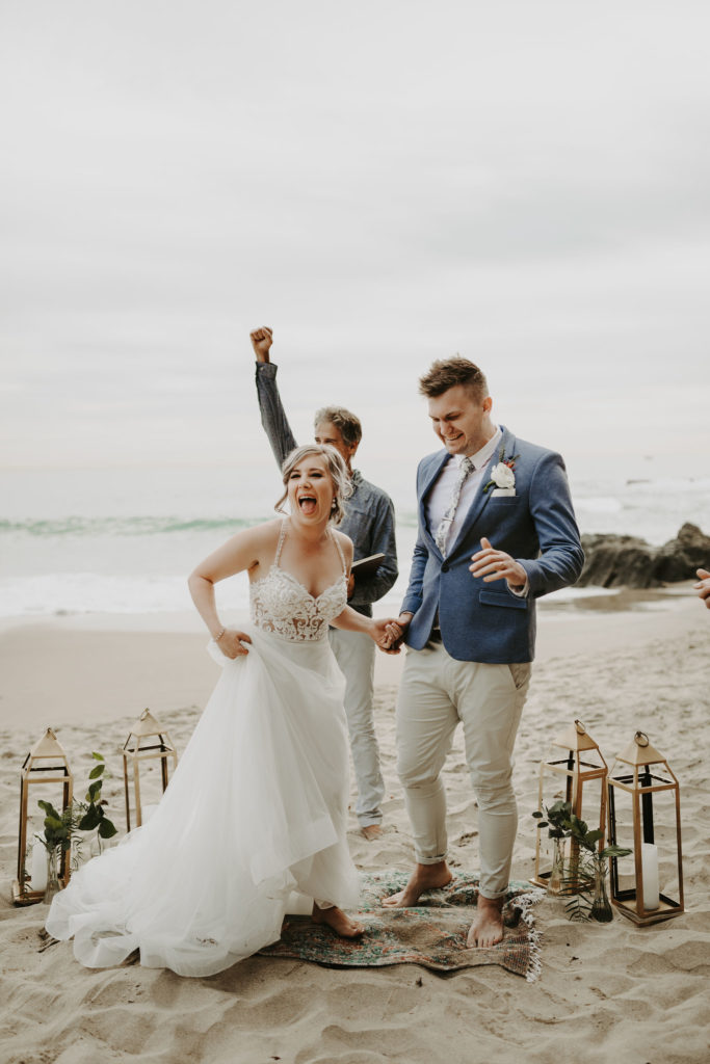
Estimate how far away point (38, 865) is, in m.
3.424
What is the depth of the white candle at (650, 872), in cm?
321.7
